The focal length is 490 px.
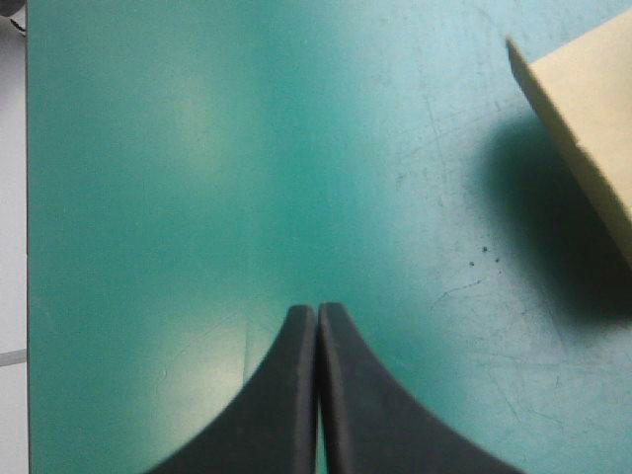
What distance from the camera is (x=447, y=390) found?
0.333 metres

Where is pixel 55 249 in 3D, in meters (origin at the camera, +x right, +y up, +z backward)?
(-0.218, -0.031, -0.420)

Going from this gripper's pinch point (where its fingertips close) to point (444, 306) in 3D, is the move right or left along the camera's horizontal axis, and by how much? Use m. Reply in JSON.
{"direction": "right", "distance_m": 0.091}

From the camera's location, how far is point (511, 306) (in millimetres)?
333

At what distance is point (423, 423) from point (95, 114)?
44.0 cm

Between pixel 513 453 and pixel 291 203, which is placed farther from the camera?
pixel 291 203

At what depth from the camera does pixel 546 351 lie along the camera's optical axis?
1.061 feet

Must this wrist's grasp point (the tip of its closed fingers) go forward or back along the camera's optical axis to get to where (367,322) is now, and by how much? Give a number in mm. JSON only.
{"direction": "forward", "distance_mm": 232}

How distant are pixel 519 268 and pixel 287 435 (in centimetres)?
30.7

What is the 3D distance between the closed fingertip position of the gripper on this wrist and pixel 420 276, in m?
0.243

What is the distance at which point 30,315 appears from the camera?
0.413 m

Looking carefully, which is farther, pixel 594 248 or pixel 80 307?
pixel 80 307

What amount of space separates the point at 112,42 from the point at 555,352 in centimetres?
44.0

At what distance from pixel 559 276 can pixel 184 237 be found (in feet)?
0.913

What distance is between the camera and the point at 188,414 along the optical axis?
1.209 feet

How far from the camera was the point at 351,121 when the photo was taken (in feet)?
1.262

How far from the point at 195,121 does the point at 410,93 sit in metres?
0.180

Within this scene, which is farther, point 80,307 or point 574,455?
point 80,307

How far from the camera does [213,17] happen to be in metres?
0.432

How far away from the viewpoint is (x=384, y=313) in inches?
13.81

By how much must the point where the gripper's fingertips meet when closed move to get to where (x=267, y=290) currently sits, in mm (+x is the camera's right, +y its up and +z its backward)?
(-36, -28, -253)

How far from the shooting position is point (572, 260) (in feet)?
1.083

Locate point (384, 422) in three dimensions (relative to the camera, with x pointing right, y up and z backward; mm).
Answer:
(10, -30, -69)

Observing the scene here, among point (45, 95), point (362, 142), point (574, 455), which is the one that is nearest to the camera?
point (574, 455)

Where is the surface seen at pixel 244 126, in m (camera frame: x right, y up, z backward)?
(-0.056, 0.071, -0.404)

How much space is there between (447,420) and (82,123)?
38.3cm

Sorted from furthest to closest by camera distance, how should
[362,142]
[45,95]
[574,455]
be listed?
[45,95], [362,142], [574,455]
